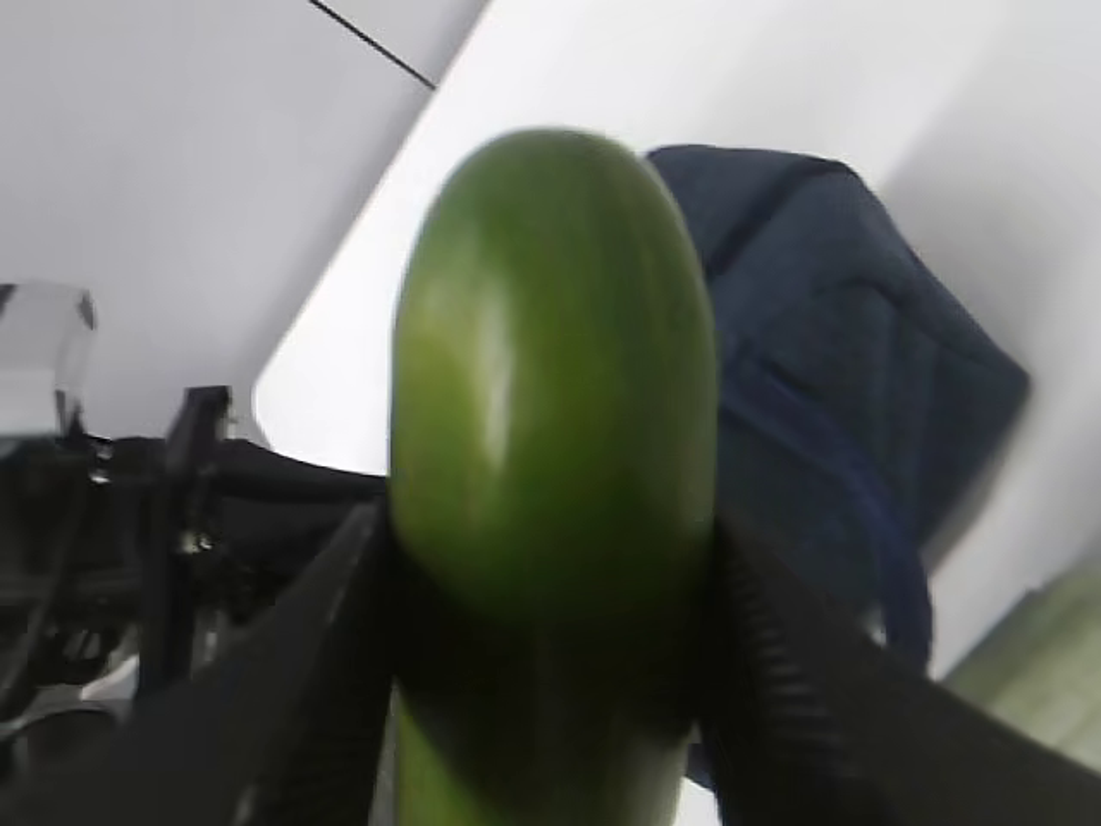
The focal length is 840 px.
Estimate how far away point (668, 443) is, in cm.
8.7
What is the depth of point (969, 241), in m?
0.401
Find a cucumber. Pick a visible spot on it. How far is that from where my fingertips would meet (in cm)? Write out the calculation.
Where the fingertips would meet: pixel (546, 559), depth ≈ 12.1 cm
Cucumber: pixel (556, 374), depth ≈ 8.3 cm
Forward = object depth − fingertip depth = 8.3 − 12.1 = -3.8 cm
Right of the fingertips ≈ 0.1 cm
Down from the fingertips ≈ -2.6 cm
Straight-line distance = √(forward² + right² + down²) = √((-3.8)² + 0.1² + (-2.6)²) = 4.6 cm
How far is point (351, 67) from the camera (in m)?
0.638
